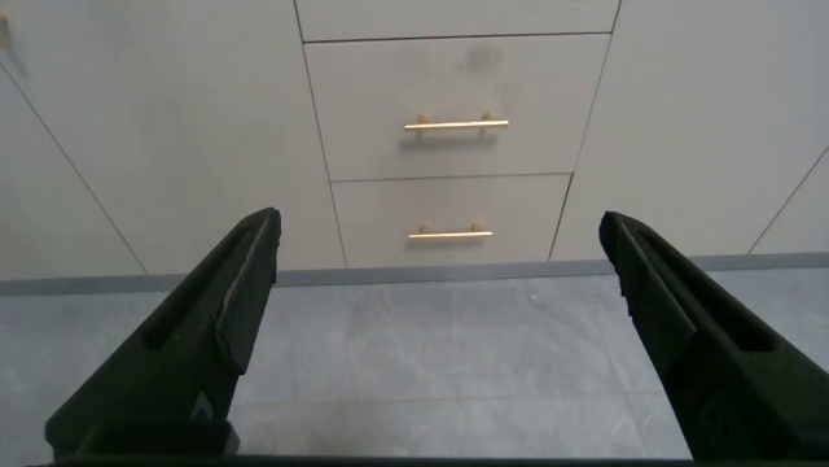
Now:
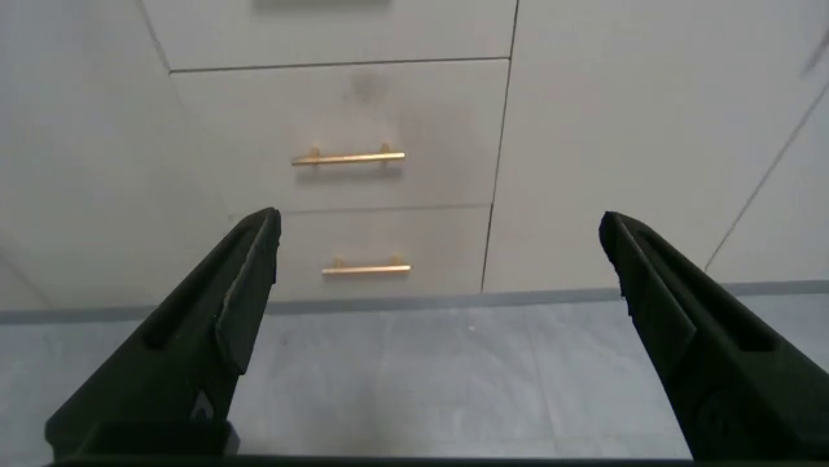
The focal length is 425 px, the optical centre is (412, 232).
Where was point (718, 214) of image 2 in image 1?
[774, 187]
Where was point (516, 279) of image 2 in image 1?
[579, 249]
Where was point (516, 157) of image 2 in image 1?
[601, 128]
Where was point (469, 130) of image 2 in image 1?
[564, 101]
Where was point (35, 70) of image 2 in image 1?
[186, 38]
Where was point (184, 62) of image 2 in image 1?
[322, 32]
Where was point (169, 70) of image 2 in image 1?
[302, 41]
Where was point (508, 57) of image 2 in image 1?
[609, 32]
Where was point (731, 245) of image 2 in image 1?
[781, 218]
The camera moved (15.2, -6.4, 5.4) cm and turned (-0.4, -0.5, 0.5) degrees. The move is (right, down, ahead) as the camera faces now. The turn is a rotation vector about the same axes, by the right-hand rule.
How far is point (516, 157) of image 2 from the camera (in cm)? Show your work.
Same point in image 1: (601, 128)
Lens distortion: small
Without the rotation = (601, 128) rotated by (0.4, 0.5, -0.5) degrees = (605, 123)
Parallax in x = 605 - 516 = 89 px
Pixels from centre = 605 - 412 = 193 px
Depth = (focal length * move right - pixels from centre * move ahead) / parallax = (425 * 15.2 - 193 * 5.4) / 89 = (6460 - 1042.2) / 89 = 5417.8 / 89 = 60.9 cm
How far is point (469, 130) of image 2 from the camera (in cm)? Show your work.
Same point in image 1: (564, 101)
Lens distortion: small
Without the rotation = (564, 101) rotated by (0.4, 0.5, -0.5) degrees = (567, 96)
Parallax in x = 567 - 469 = 98 px
Pixels from centre = 567 - 412 = 155 px
Depth = (focal length * move right - pixels from centre * move ahead) / parallax = (425 * 15.2 - 155 * 5.4) / 98 = (6460 - 837) / 98 = 5623 / 98 = 57.4 cm
